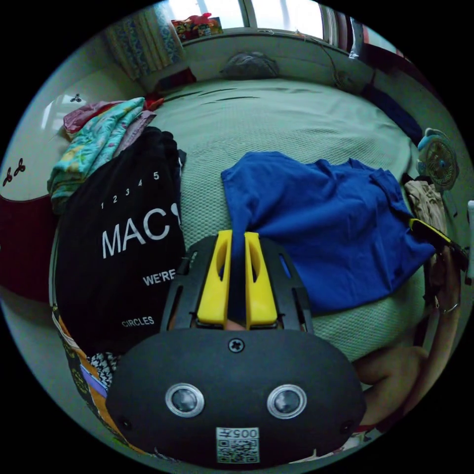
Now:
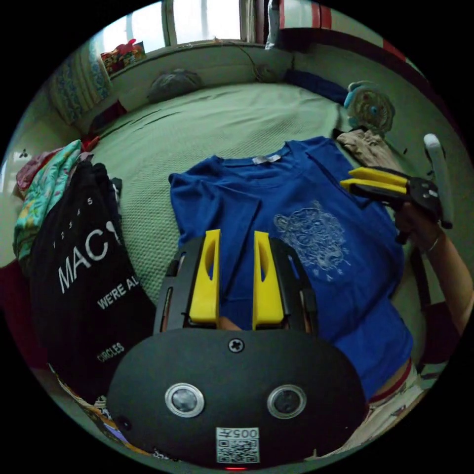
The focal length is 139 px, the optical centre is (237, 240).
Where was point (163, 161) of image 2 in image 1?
[235, 149]
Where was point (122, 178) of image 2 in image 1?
[186, 152]
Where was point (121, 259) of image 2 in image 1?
[179, 245]
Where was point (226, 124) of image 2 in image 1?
[304, 129]
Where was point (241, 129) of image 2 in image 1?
[319, 140]
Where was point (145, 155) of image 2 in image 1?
[215, 135]
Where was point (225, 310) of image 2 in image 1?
hidden
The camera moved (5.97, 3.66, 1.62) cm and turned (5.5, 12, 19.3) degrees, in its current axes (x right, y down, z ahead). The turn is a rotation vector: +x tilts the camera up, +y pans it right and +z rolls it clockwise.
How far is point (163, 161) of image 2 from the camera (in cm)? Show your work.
Same point in image 1: (235, 149)
Lens distortion: too large to triangulate
Depth ≈ 34.0 cm
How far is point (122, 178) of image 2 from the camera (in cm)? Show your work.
Same point in image 1: (186, 152)
Lens distortion: too large to triangulate
Depth ≈ 33.4 cm
